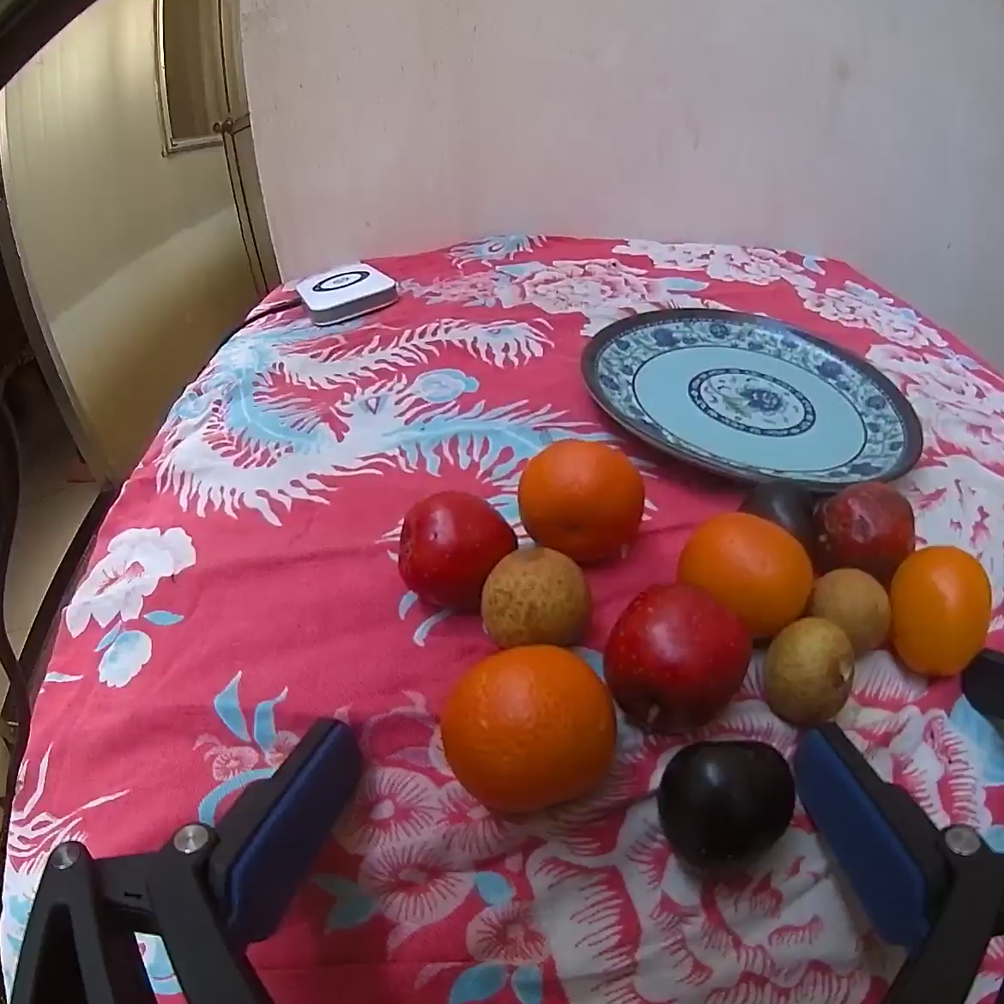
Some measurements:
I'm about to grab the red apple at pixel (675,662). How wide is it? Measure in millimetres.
29
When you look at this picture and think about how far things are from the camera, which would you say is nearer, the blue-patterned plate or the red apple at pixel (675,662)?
red apple
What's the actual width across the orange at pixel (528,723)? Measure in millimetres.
31
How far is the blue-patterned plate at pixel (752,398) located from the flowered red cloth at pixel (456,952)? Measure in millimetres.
221
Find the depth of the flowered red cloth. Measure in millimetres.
83
